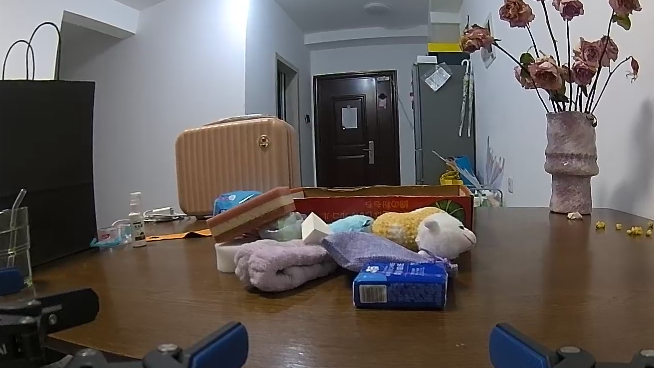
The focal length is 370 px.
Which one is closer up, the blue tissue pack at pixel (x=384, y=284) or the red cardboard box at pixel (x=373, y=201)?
blue tissue pack
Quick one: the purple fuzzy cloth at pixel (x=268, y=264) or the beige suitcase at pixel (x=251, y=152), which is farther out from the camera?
beige suitcase
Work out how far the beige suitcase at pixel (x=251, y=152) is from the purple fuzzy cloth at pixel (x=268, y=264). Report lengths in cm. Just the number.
58.3
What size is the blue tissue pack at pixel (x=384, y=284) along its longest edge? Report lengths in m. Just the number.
0.075
